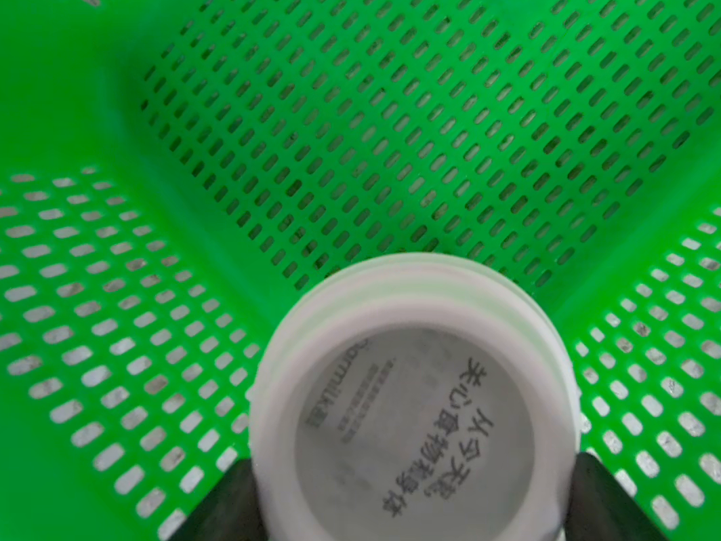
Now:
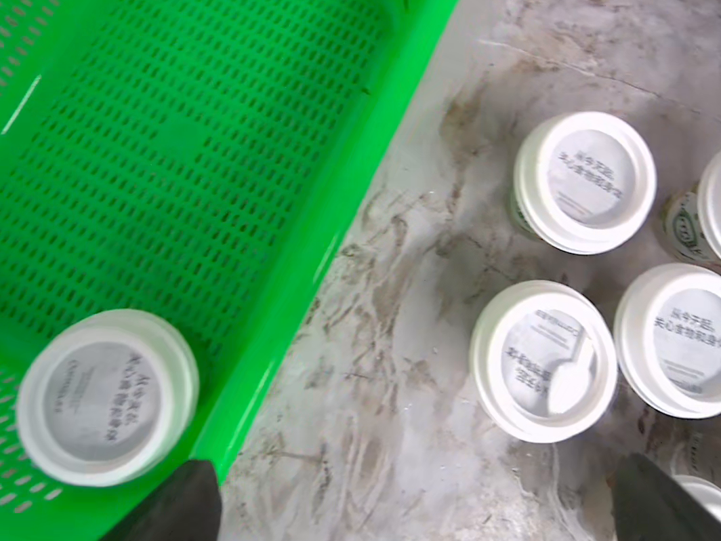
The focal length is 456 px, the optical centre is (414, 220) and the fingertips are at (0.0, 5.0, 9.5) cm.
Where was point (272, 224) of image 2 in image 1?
[617, 185]
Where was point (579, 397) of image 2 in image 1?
out of view
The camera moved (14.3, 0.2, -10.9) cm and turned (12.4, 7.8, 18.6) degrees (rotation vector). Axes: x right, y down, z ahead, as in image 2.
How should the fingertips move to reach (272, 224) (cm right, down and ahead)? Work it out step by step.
Same point in image 1: (617, 185)
Lens distortion: small
With the camera's turn undone = (617, 185) rotated by (-12.4, -7.8, -18.6) degrees = (541, 232)
Disparity in x = 541 − 272 = 269 px
Pixels from centre = 541 − 414 = 127 px
Depth = (focal length × move right − pixels from centre × move ahead) / disparity = (456 × 14.3 − 127 × (-10.9)) / 269 = (6520.8 − (-1384.3)) / 269 = 7905.1 / 269 = 29.4 cm
Right of the camera = (x − centre x) × depth / focal length = (272 − 414) × 29.4 / 456 = -9.2 cm
Down from the camera = (y − centre y) × depth / focal length = (224 − 220) × 29.4 / 456 = 0.3 cm
Offset = (right, down, depth) − fingertips = (-9.2, 0.3, 29.4) − (0.0, 5.0, 9.5) = (-9.2, -4.7, 19.9) cm
If I closed now, would that point be between the fingertips? no
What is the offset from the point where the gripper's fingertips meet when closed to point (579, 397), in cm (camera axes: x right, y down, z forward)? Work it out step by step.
Same point in image 1: out of view, so can't triangulate
Estimated depth ≈ 21.9 cm
Right of the camera ≈ 8.0 cm
Down from the camera ≈ 8.0 cm
Offset = (right, down, depth) − fingertips = (8.0, 8.0, 21.9) − (0.0, 5.0, 9.5) = (8.0, 3.0, 12.4) cm
If I closed now, would that point be between the fingertips? no
